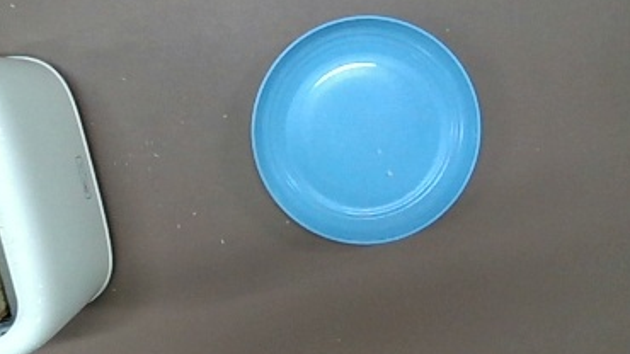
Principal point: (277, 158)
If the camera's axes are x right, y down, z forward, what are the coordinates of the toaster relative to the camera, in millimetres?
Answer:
[-191, -34, 456]
